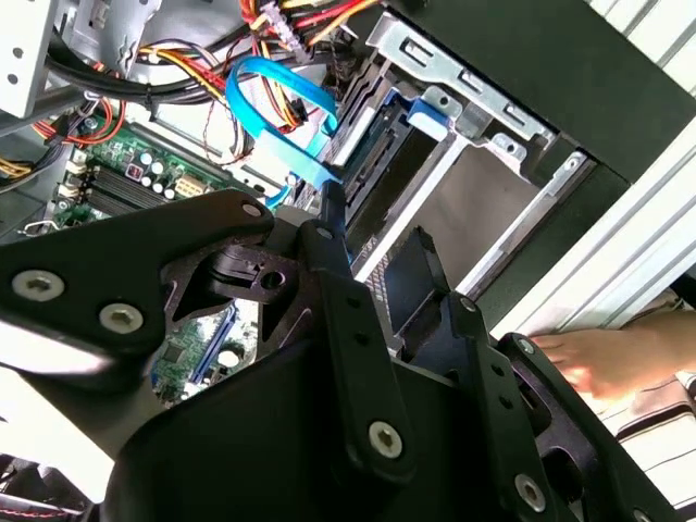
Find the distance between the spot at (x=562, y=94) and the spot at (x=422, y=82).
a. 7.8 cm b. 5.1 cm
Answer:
b
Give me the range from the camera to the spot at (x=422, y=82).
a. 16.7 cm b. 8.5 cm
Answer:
a
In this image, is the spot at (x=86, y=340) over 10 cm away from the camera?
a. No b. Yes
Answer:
a
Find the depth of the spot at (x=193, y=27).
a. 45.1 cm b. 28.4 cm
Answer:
b
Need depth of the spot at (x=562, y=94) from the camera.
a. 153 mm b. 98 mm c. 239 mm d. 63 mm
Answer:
a
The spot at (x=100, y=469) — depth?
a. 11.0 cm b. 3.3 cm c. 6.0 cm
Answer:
c
